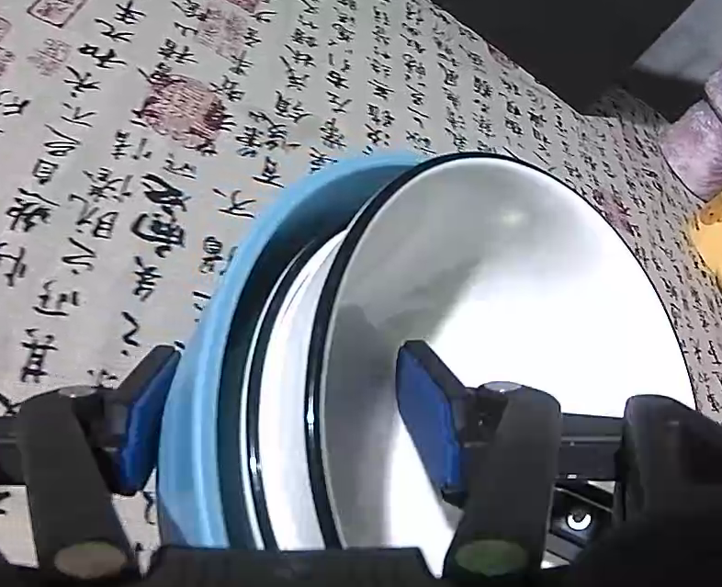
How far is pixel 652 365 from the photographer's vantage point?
0.168 meters

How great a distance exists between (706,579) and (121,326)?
0.802 ft

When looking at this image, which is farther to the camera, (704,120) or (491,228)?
(704,120)

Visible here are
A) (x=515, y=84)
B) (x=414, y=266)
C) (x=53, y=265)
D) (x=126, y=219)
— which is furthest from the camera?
(x=515, y=84)

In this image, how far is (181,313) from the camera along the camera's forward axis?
0.285m

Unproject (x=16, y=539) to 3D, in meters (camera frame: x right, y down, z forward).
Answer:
(-0.110, 0.086, 0.197)

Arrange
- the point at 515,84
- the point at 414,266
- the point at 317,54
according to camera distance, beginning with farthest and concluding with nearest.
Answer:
the point at 515,84
the point at 317,54
the point at 414,266

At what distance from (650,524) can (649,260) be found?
583 mm

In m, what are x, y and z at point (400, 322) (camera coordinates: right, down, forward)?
(0.010, 0.007, 0.172)

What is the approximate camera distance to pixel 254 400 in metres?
0.113

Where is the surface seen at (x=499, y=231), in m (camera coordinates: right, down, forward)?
(0.034, -0.015, 0.168)

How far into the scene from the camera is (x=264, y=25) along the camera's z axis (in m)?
0.442

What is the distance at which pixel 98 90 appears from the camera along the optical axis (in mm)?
322

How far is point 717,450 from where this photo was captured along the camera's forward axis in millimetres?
86

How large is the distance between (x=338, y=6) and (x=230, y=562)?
1.706ft

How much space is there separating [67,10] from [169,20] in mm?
69

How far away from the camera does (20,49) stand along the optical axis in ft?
0.998

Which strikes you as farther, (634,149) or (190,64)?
(634,149)

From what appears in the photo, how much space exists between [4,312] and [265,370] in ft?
0.552

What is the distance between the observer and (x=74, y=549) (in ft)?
0.211

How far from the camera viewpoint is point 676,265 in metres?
0.623

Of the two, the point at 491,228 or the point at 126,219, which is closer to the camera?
the point at 491,228

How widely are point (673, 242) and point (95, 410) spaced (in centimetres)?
66.4
